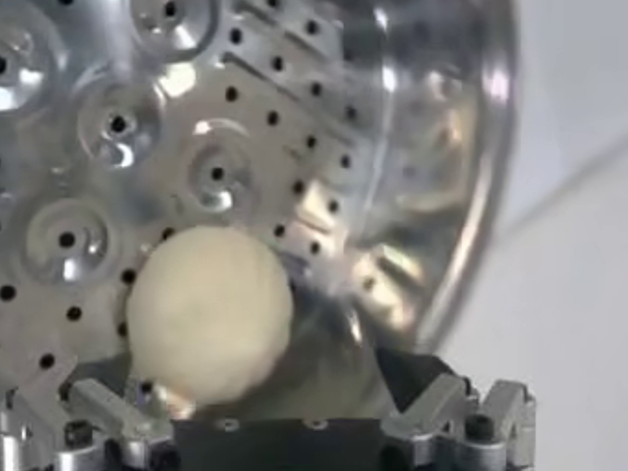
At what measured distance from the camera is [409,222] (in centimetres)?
29.8

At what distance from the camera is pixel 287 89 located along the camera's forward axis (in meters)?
0.28

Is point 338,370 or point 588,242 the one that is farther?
point 588,242

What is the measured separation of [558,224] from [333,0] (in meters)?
0.42

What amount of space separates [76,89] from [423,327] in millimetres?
177

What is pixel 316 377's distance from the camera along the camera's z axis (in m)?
0.28

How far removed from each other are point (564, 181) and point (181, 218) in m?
0.52

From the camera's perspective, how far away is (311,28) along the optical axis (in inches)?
11.21

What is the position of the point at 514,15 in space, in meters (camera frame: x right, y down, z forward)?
(0.080, -0.089, 0.256)

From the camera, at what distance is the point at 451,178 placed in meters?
0.28

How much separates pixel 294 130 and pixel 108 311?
120mm

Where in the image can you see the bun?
(209, 313)

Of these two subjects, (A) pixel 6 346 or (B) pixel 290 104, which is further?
(B) pixel 290 104

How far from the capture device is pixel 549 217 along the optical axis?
0.65 meters

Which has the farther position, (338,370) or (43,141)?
(338,370)

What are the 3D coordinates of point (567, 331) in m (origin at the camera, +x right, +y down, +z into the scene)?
(0.199, 0.076, 0.517)

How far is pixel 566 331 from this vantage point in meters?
0.52

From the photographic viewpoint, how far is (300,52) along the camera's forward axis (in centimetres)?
28.4
